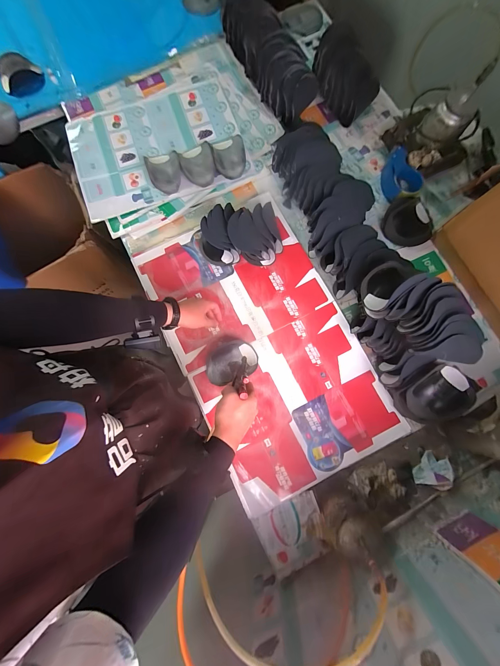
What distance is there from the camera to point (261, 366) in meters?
0.695

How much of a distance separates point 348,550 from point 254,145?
3.743ft

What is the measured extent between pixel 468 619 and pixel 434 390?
39.4 centimetres

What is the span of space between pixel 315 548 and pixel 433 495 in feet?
1.058

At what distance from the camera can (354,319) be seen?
71.2 centimetres

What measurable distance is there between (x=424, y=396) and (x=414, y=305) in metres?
0.233

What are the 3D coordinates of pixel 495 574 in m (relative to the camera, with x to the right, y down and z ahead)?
(0.423, 0.416, 0.434)

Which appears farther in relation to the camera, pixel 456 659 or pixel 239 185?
pixel 239 185

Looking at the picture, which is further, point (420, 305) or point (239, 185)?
point (239, 185)

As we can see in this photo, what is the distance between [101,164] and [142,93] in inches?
12.21

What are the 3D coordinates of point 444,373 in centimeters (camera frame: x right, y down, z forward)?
(48.1, 10.1, 62.4)

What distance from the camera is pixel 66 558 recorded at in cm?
22.2

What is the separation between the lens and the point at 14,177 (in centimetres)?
107.8

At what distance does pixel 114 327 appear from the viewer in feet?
1.516

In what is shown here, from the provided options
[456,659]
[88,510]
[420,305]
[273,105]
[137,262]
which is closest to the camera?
[88,510]

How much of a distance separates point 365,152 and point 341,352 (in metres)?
0.694

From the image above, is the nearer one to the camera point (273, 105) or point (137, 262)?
point (137, 262)

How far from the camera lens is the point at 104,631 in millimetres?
228

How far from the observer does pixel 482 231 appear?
0.605 metres

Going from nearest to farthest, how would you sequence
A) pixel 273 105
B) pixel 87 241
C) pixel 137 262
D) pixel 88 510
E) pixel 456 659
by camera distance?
pixel 88 510
pixel 456 659
pixel 137 262
pixel 273 105
pixel 87 241

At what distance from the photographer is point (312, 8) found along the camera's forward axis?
95.8 cm

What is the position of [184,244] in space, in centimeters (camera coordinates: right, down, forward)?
(-19.9, -27.1, 76.7)

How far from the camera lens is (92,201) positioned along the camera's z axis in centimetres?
81.1
